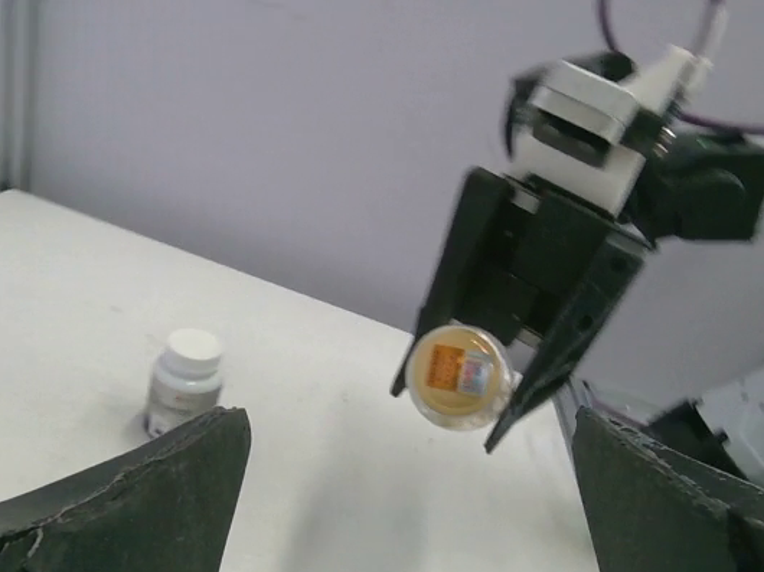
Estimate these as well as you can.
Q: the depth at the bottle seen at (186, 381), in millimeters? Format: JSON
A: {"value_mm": 399}
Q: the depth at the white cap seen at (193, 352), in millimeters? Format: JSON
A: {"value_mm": 397}
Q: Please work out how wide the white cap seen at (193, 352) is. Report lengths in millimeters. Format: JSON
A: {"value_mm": 38}
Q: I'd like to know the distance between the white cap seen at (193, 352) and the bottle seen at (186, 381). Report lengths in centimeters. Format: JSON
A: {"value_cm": 2.1}
